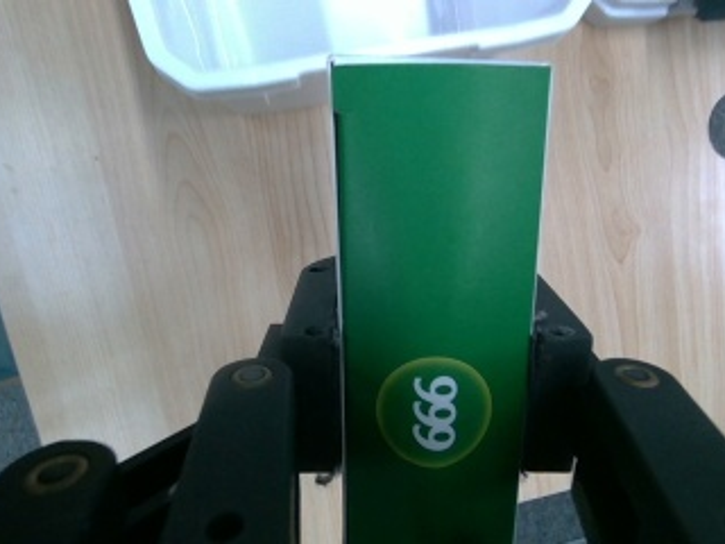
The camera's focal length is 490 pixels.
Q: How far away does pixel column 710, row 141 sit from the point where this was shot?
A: 13.4 inches.
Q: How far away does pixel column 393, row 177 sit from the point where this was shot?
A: 2.8 inches.
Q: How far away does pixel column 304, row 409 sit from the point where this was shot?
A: 3.2 inches.
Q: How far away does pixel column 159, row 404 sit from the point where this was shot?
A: 12.9 inches.
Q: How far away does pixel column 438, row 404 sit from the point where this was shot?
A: 3.1 inches.
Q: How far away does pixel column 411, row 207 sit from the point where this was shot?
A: 2.8 inches.
